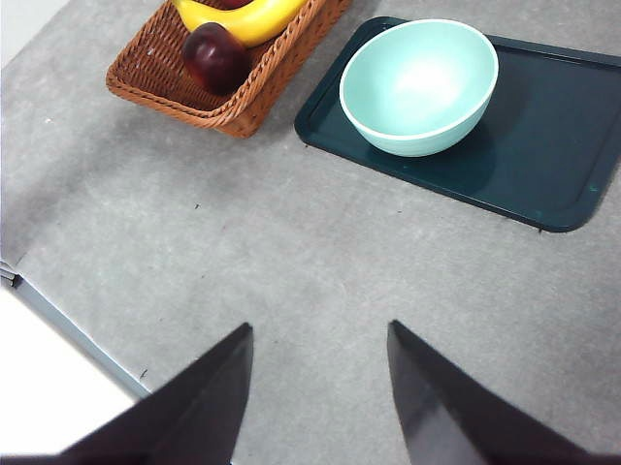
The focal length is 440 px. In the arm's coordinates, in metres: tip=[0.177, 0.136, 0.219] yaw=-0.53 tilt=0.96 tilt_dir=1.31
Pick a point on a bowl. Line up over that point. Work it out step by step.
Bowl: at (417, 87)
Where the gripper would land: (424, 426)
Error right in the picture ≈ 0.029 m
Error up in the picture ≈ 0.273 m
Picture right, in the arm's axes = (cos(yaw), sin(yaw)) = (cos(-0.53), sin(-0.53)) = (0.863, -0.506)
Picture up, in the arm's axes = (-sin(yaw), cos(yaw)) = (0.506, 0.863)
Move = error right × picture right + error up × picture up = 0.029 × (0.863, -0.506) + 0.273 × (0.506, 0.863) = (0.163, 0.221) m
New position = tip + move = (0.177, 0.136) + (0.163, 0.221) = (0.340, 0.357) m
Distance to move = √(0.163² + 0.221²) = 0.275 m
Already lined up (within 0.02 m)? 0.275 ≥ 0.02, so no
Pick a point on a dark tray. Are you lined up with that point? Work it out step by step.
Dark tray: at (536, 164)
Where the gripper would land: (424, 426)
Error right in the picture ≈ 0.106 m
Error up in the picture ≈ 0.181 m
Picture right, in the arm's axes = (cos(yaw), sin(yaw)) = (cos(-0.53), sin(-0.53)) = (0.863, -0.506)
Picture up, in the arm's axes = (-sin(yaw), cos(yaw)) = (0.506, 0.863)
Move = error right × picture right + error up × picture up = 0.106 × (0.863, -0.506) + 0.181 × (0.506, 0.863) = (0.183, 0.103) m
New position = tip + move = (0.177, 0.136) + (0.183, 0.103) = (0.360, 0.239) m
Distance to move = √(0.183² + 0.103²) = 0.210 m
Lined up (within 0.02 m)? 0.210 ≥ 0.02, so no
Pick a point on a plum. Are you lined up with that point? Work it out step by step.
Plum: at (216, 60)
Where the gripper would land: (424, 426)
Error right in the picture ≈ -0.155 m
Error up in the picture ≈ 0.329 m
Picture right, in the arm's axes = (cos(yaw), sin(yaw)) = (cos(-0.53), sin(-0.53)) = (0.863, -0.506)
Picture up, in the arm's axes = (-sin(yaw), cos(yaw)) = (0.506, 0.863)
Move = error right × picture right + error up × picture up = -0.155 × (0.863, -0.506) + 0.329 × (0.506, 0.863) = (0.033, 0.362) m
New position = tip + move = (0.177, 0.136) + (0.033, 0.362) = (0.210, 0.498) m
Distance to move = √(0.033² + 0.362²) = 0.364 m
Lined up (within 0.02 m)? 0.364 ≥ 0.02, so no
